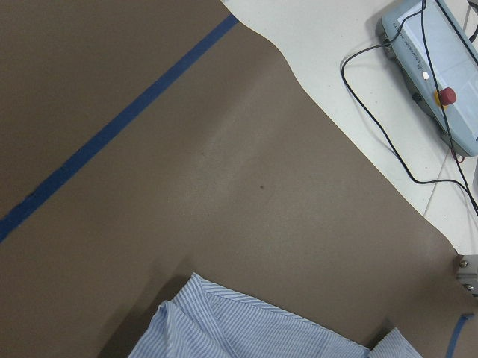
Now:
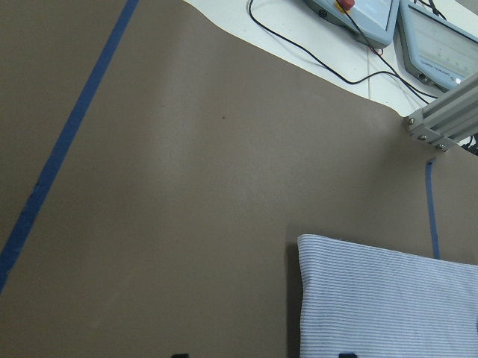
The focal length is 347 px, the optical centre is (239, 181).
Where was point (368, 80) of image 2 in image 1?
[435, 185]
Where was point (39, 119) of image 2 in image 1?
[67, 123]
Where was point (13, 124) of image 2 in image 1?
[38, 119]
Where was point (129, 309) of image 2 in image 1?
out of view
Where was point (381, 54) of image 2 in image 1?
[460, 161]
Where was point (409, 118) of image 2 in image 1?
[463, 259]
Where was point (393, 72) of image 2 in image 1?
[464, 186]
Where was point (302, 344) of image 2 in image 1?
out of view
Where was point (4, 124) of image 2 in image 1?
[29, 116]
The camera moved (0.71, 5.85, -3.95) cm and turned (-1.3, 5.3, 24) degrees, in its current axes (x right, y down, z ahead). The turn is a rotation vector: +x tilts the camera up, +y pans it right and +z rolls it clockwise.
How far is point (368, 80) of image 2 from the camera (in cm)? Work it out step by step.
In image 1: (435, 185)
Lens distortion: small
Corrected for the turn = (435, 185) rotated by (1.3, -5.3, -24) degrees = (380, 107)
Shift in y = 107 - 80 = 27 px
Pixels from centre = 107 - 181 = -74 px
Depth = (focal length * move down - pixels from centre * move ahead) / shift = (347 * 5.85 - (-74) * (-3.95)) / 27 = (2029.95 - 292.3) / 27 = 1737.65 / 27 = 64.4 cm
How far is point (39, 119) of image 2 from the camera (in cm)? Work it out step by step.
In image 1: (67, 123)
Lens distortion: small
Corrected for the turn = (67, 123) rotated by (1.3, -5.3, -24) degrees = (14, 198)
Shift in y = 198 - 119 = 79 px
Pixels from centre = 198 - 181 = 17 px
Depth = (focal length * move down - pixels from centre * move ahead) / shift = (347 * 5.85 - 17 * (-3.95)) / 79 = (2029.95 - (-67.15)) / 79 = 2097.1 / 79 = 26.5 cm
